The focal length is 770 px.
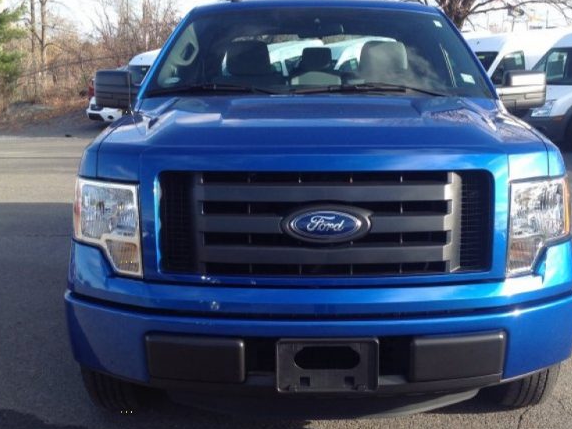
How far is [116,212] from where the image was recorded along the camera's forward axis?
3.04 metres

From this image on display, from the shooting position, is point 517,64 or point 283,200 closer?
point 283,200

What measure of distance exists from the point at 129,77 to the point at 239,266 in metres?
2.33

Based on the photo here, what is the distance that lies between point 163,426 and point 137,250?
3.46 feet

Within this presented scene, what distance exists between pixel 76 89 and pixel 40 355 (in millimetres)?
33083

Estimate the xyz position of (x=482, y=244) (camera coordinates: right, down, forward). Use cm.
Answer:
(76, 12, 296)

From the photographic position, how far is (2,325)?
5.12 meters

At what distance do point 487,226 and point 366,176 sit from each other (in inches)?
20.3

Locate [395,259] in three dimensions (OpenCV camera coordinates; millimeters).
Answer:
(414, 170, 2907)

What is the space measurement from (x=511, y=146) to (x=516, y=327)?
2.29 feet

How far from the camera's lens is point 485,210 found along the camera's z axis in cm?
295

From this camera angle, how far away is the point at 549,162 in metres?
3.04

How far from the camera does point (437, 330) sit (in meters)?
2.83

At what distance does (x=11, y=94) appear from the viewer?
37.6m

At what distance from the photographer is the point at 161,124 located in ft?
10.9

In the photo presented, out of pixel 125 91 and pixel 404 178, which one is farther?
pixel 125 91

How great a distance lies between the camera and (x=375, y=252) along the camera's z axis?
2.90m

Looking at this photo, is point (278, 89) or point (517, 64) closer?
point (278, 89)

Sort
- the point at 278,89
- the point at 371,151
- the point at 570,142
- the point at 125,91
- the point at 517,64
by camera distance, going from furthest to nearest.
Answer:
the point at 517,64, the point at 570,142, the point at 125,91, the point at 278,89, the point at 371,151

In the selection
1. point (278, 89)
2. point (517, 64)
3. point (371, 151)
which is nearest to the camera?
point (371, 151)

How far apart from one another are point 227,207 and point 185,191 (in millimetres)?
177

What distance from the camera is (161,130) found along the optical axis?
3.19 meters

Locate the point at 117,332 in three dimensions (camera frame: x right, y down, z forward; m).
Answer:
(-0.64, 0.45, 2.98)
